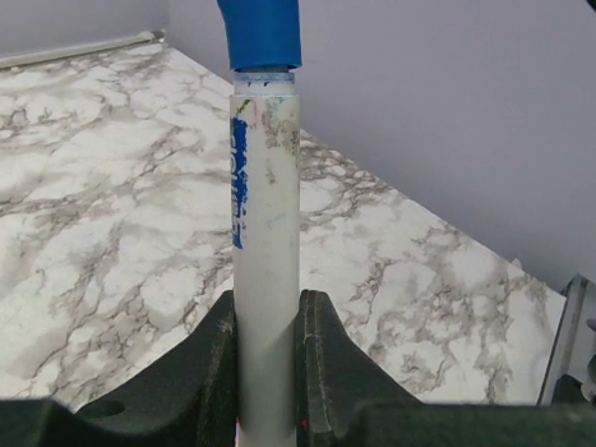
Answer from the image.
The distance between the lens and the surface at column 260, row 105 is 10.8 cm.
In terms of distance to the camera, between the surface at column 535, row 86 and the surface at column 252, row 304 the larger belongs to the surface at column 535, row 86.
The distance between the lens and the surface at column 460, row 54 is 70.6 cm.
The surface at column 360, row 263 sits 61.7 cm from the camera.
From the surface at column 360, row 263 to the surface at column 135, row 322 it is 26.3 cm.
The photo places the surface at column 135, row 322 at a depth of 45.3 cm.
